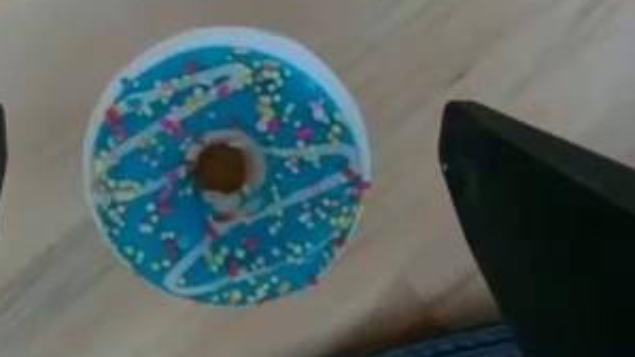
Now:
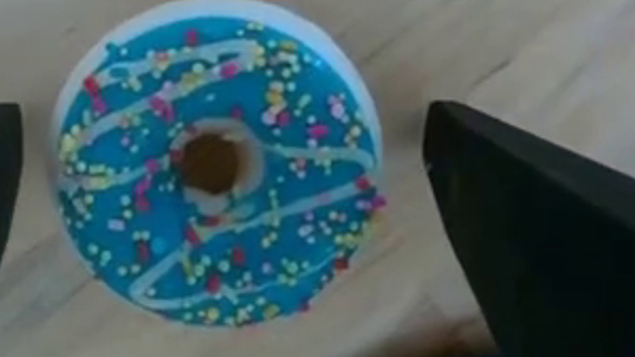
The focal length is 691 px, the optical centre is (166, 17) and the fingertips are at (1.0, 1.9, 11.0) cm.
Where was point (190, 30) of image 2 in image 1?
[188, 60]
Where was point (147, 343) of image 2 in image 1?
[166, 325]
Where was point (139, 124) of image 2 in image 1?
[155, 143]
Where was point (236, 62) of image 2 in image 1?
[229, 83]
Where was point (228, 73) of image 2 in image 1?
[223, 93]
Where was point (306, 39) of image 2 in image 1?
[288, 56]
